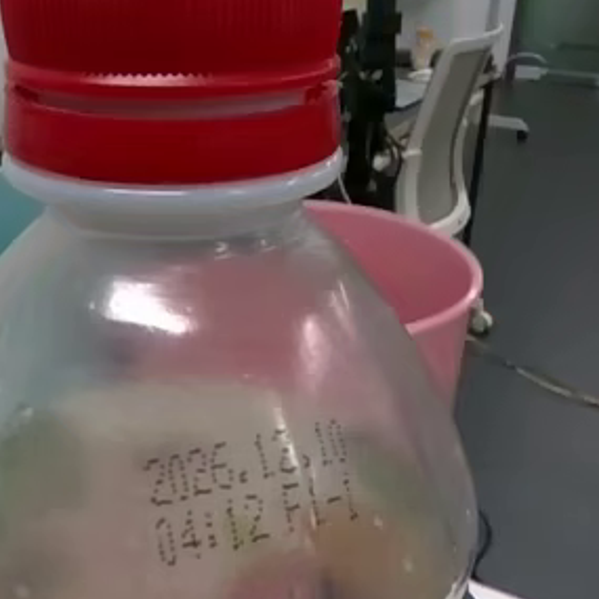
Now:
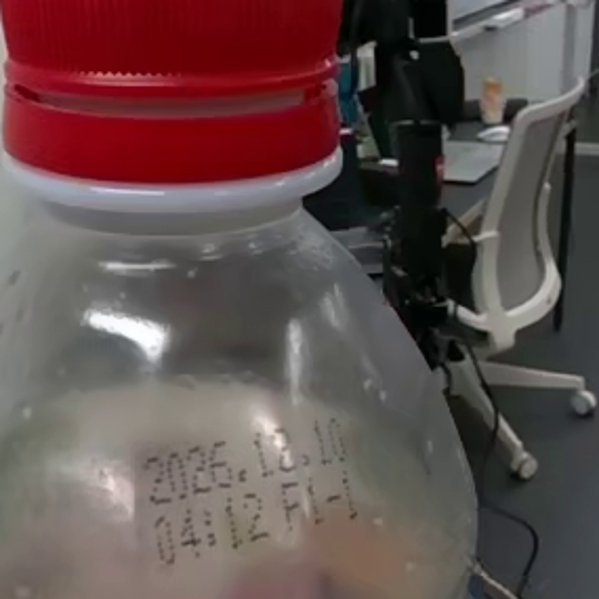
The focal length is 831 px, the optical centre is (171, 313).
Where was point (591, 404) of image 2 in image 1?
[488, 324]
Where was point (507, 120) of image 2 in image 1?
[433, 64]
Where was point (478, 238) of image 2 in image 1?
[404, 154]
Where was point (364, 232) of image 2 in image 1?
hidden
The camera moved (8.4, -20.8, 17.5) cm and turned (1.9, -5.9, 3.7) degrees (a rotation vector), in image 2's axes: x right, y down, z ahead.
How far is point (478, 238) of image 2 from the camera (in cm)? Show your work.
Match in image 1: (404, 154)
Lens distortion: small
Without the rotation = (404, 154) rotated by (-1.9, 5.9, -3.7) degrees = (487, 160)
Parallax in y = 160 − 238 = -78 px
Pixels from centre = 160 − 313 = -153 px
Depth = (focal length × move down − pixels from centre × move ahead) / parallax = (831 × (-20.8) − (-153) × 17.5) / (-78) = (-17284.8 − (-2677.5)) / (-78) = -14607.3 / (-78) = 187.3 cm
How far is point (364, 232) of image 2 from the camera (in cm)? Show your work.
Match in image 1: hidden, so can't triangulate
Estimated depth ≈ 171.6 cm
